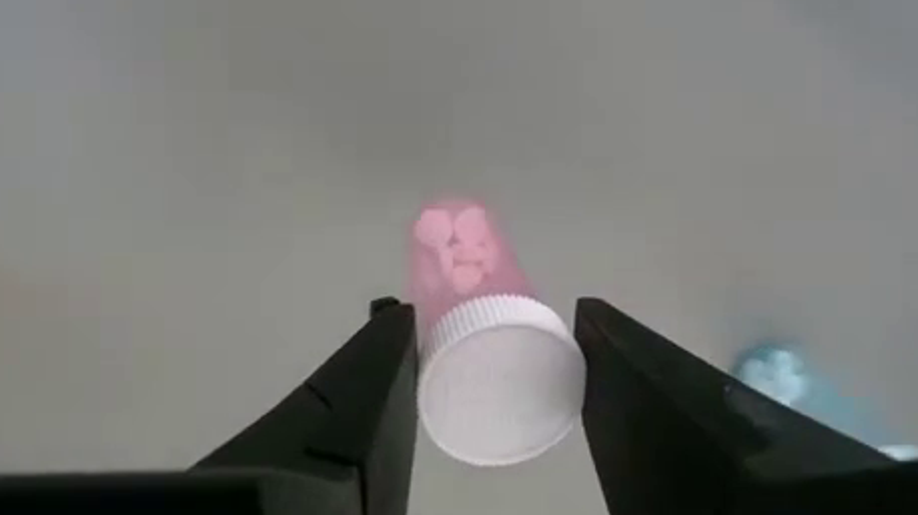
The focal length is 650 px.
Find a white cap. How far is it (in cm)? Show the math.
Pixel: (504, 365)
Opposite edges: (501, 295), (501, 463)
Apparent span = 463 - 295 = 168 px
True span ≈ 2.6 cm
Distance from the camera = focal length * true span / apparent span = 650 * 2.6 / 168 = 10.1 cm
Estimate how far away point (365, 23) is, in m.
0.16
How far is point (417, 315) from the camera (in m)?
0.10
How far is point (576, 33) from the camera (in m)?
0.16
